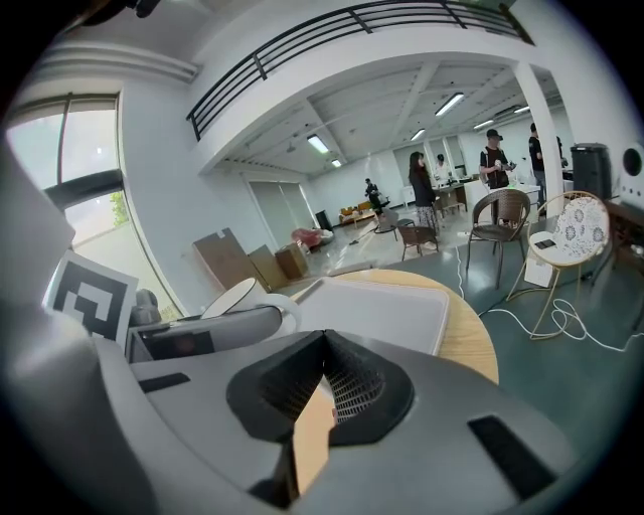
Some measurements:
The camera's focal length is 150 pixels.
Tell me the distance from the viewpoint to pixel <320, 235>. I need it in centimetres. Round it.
463

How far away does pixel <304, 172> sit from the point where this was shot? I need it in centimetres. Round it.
512

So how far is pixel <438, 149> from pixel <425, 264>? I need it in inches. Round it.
218

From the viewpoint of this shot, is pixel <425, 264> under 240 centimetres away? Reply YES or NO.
YES

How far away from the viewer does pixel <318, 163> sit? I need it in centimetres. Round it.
477

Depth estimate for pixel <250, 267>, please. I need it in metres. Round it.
2.24

